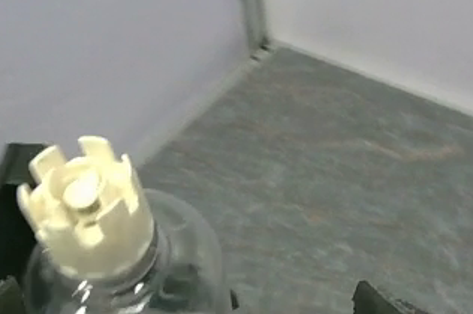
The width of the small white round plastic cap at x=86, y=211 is thirty-one millimetres.
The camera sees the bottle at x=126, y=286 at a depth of one hundred sixty-seven millimetres.
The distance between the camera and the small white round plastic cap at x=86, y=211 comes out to one hundred fifty-three millimetres.
